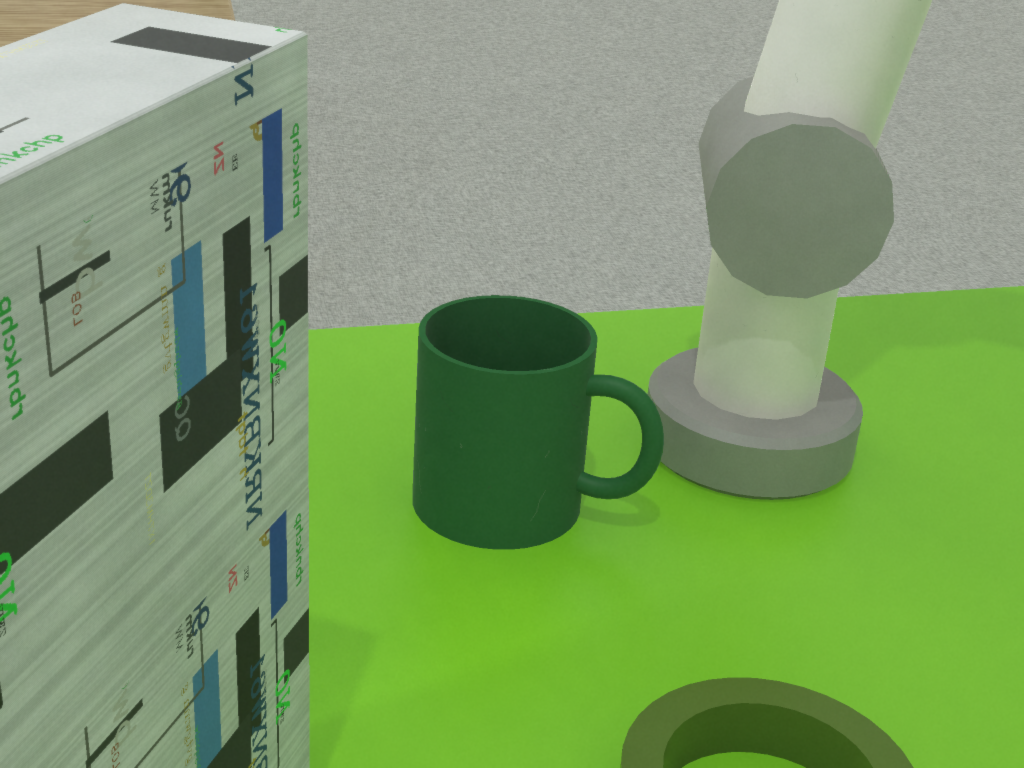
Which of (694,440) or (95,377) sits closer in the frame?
(95,377)

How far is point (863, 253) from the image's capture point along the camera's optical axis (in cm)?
64.9

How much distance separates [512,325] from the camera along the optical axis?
68.7 cm

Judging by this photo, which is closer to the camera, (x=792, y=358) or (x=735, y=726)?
(x=735, y=726)

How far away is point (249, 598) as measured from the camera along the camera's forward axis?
0.414 metres

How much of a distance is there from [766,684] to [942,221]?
2.548 meters

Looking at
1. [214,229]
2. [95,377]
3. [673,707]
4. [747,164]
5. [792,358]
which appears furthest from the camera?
[792,358]

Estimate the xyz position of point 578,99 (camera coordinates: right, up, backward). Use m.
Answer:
(0.164, 0.701, -3.521)

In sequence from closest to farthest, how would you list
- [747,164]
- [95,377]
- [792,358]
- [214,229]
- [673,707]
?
[95,377] < [214,229] < [673,707] < [747,164] < [792,358]

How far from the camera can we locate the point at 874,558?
66.7cm

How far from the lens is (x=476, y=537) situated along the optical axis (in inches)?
25.67

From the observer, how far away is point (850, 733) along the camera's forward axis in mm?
522

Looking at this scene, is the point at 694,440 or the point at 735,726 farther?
the point at 694,440

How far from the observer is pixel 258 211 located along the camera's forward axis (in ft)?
1.208

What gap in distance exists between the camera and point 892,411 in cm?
79.8

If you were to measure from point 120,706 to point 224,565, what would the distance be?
0.053 meters

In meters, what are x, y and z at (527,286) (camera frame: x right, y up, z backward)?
(0.027, 0.171, -2.505)

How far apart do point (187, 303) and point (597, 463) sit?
1.337ft

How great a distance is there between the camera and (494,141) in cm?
319.4

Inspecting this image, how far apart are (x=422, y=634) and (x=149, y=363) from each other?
0.290 metres

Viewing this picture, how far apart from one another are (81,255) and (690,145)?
3048mm

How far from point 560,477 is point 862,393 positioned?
246 mm

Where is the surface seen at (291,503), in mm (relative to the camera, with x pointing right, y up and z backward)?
(-66, -36, -429)
